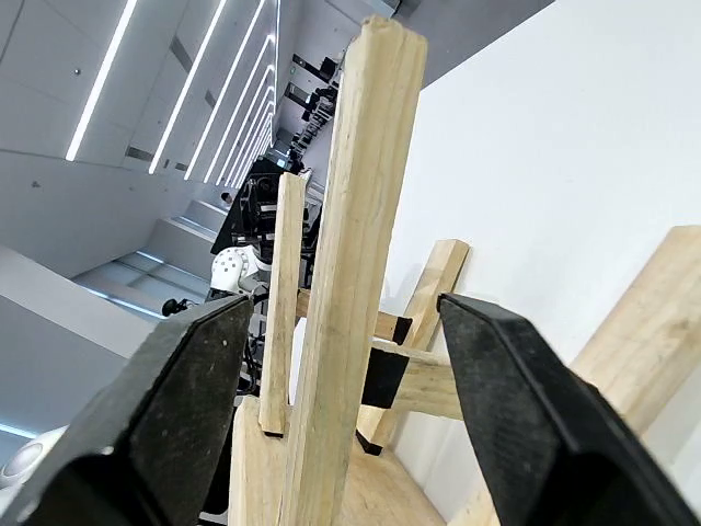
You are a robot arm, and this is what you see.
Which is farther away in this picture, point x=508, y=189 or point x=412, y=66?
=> Point x=508, y=189.
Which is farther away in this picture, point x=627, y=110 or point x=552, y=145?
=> Point x=552, y=145.
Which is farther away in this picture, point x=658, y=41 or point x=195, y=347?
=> Point x=658, y=41.
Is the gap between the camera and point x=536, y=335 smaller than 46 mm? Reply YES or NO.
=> NO.
